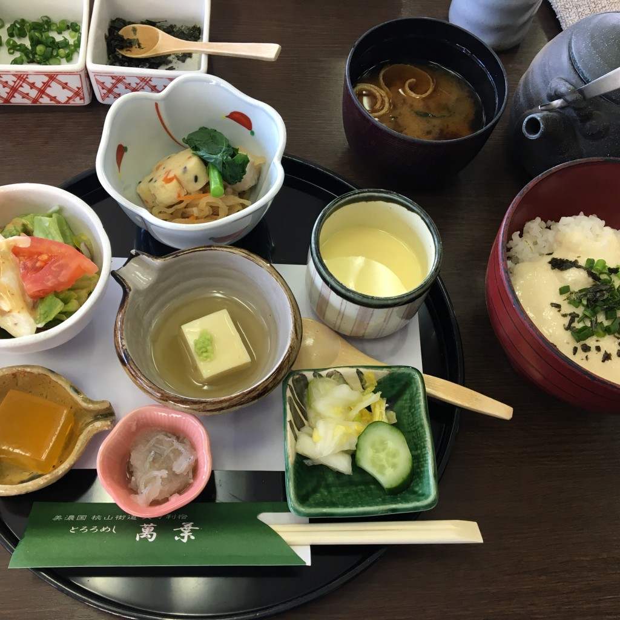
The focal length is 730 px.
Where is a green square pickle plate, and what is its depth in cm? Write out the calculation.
Pixel: (361, 484)
Edges: (288, 504), (426, 403)
Span in pixels = √((426 - 288)² + (504 - 403)²) = 171 px
Actual span ≈ 9.2 cm
Distance from the camera = focal length × actual span / span in pixels = 730 × 9.2 / 171 = 39.3 cm
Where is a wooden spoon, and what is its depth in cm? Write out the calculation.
Pixel: (349, 355)
Edges: (302, 338), (510, 415)
Span in pixels = √((510 - 302)² + (415 - 338)²) = 222 px
Actual span ≈ 13.0 cm
Distance from the camera = focal length × actual span / span in pixels = 730 × 13.0 / 222 = 42.7 cm
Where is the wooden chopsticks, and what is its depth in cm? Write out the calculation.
Pixel: (379, 533)
Edges: (272, 527), (480, 533)
Span in pixels = √((480 - 272)² + (533 - 527)²) = 208 px
Actual span ≈ 11.1 cm
Distance from the camera = focal length × actual span / span in pixels = 730 × 11.1 / 208 = 39.0 cm
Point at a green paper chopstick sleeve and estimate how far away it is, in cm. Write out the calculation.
Pixel: (150, 536)
Edges: (23, 536), (279, 536)
Span in pixels = 279 - 23 = 256 px
Actual span ≈ 13.3 cm
Distance from the camera = focal length × actual span / span in pixels = 730 × 13.3 / 256 = 37.9 cm
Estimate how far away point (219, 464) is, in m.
0.408
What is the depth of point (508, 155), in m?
0.530
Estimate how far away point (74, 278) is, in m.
0.409
